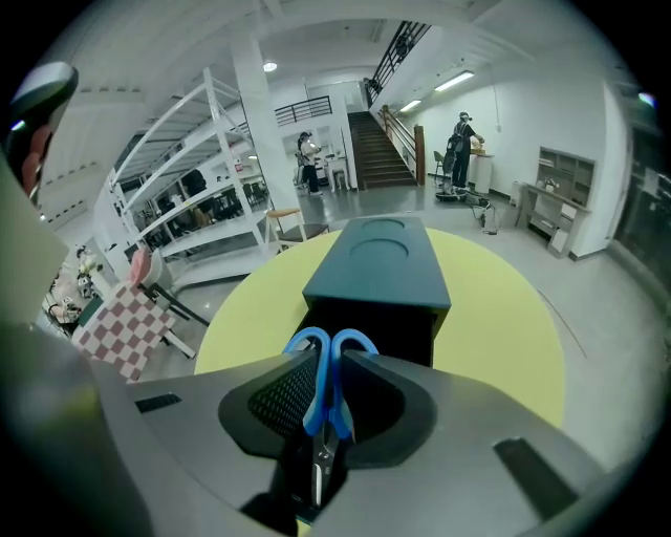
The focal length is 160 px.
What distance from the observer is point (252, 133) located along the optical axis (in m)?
1.079

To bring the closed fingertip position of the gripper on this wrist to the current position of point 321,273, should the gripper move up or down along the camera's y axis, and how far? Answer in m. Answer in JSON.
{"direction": "up", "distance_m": 0.051}

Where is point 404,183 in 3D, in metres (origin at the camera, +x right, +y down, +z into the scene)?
(1.397, -1.773, 2.786)

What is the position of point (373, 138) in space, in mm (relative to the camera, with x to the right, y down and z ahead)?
(932, -3150, 3061)

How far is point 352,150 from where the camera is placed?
2.534 meters

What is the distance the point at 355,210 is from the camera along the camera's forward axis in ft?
6.174

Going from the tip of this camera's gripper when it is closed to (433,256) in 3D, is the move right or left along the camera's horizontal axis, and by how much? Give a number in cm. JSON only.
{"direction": "right", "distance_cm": 12.8}

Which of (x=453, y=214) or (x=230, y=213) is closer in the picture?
(x=453, y=214)

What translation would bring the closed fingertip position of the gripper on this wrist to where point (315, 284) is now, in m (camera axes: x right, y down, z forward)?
(-0.014, -0.039, 0.061)

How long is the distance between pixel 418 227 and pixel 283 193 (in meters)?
1.596

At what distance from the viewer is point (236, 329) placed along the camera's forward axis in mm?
223

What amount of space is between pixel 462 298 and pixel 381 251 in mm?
143

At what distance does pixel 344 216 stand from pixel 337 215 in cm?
11.5

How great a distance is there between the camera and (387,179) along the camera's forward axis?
9.360 ft

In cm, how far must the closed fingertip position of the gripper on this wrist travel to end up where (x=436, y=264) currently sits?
14.7

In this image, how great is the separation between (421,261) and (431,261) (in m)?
0.011

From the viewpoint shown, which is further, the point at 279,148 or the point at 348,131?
the point at 348,131

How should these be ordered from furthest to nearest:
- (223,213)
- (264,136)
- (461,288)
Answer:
1. (223,213)
2. (264,136)
3. (461,288)

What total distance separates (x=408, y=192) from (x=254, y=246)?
8.025 feet

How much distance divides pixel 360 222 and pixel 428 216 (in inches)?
67.13

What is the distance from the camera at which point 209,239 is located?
47.72 inches

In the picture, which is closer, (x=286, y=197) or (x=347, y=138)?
(x=286, y=197)

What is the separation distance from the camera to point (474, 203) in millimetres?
1540

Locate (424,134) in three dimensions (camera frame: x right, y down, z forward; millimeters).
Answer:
(1674, -2556, 2173)

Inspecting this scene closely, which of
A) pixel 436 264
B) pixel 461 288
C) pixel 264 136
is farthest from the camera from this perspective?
pixel 264 136

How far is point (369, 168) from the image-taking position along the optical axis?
2965 millimetres

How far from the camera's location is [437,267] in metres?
0.157
